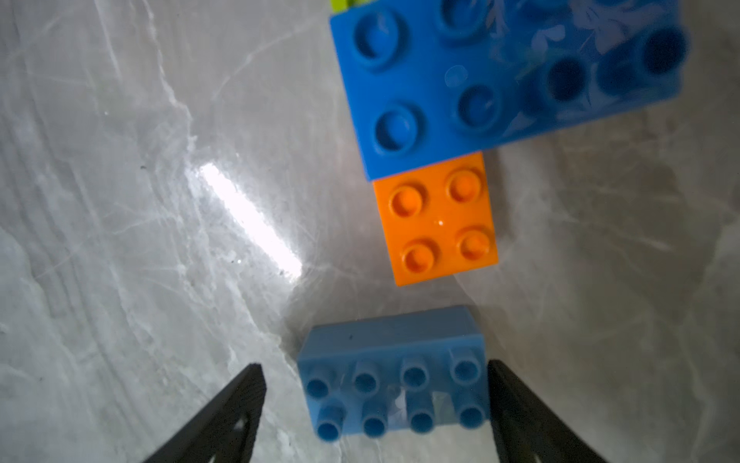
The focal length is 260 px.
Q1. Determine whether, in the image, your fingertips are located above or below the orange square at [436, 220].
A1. Below.

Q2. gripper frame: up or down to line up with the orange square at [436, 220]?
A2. Up.

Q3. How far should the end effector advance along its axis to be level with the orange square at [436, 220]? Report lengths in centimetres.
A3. 1.0 centimetres.

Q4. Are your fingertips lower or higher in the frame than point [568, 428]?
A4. Higher.

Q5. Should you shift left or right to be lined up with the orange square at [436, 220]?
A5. Right.

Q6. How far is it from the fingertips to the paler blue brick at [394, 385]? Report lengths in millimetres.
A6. 12 millimetres.

